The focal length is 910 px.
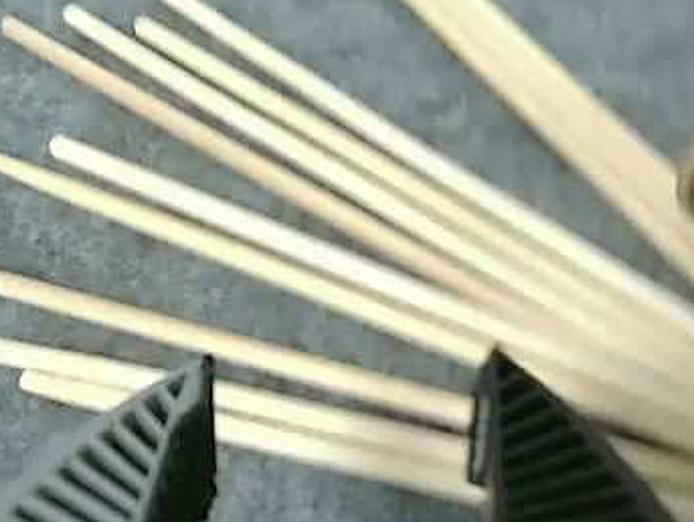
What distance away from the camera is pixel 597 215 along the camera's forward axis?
204 millimetres

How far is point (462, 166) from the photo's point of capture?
213 mm

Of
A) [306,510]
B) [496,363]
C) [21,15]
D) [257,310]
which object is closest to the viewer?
[496,363]

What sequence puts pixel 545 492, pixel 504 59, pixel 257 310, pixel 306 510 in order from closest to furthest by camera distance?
1. pixel 545 492
2. pixel 306 510
3. pixel 257 310
4. pixel 504 59

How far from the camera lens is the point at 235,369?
0.627 feet

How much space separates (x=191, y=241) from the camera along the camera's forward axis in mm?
207

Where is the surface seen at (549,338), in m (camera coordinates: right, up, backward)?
(0.041, -0.016, -0.188)

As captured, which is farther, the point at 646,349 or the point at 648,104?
the point at 648,104

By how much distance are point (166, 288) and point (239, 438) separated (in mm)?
40

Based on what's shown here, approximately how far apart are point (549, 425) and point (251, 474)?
0.082 m

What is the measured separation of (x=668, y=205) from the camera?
20.1cm

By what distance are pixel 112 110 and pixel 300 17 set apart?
56mm

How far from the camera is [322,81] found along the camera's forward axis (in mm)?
226

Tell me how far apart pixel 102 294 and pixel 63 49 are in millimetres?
77

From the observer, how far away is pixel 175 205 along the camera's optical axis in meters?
0.211

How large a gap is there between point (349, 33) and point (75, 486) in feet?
0.535

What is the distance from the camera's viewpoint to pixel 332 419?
0.183 metres

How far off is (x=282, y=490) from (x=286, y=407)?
0.053ft

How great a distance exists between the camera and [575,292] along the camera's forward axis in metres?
0.193

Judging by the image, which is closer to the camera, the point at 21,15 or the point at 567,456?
the point at 567,456

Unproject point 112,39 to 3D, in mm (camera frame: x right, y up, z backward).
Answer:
(-63, 60, -240)

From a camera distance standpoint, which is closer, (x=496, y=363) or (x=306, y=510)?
(x=496, y=363)

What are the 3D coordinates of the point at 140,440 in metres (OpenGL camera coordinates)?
(-0.025, -0.022, -0.110)
